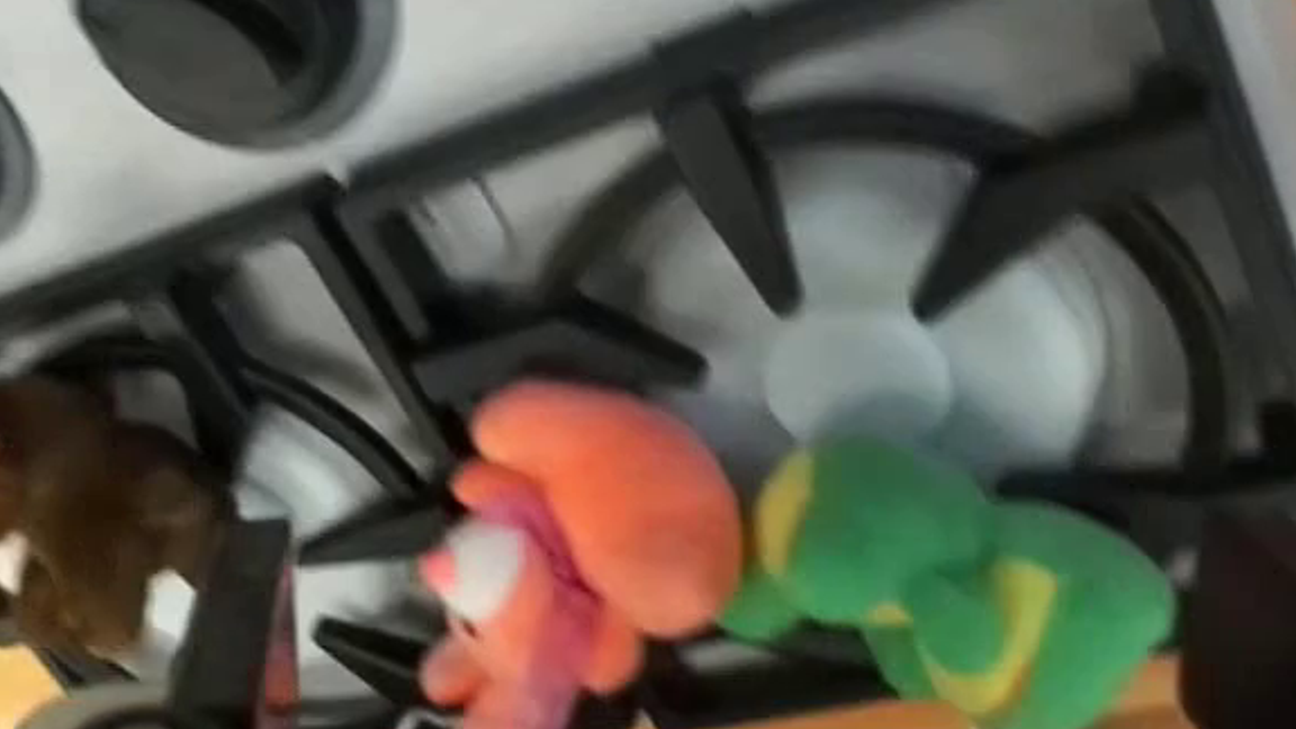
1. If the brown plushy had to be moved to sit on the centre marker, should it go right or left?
right
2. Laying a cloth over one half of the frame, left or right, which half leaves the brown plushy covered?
left
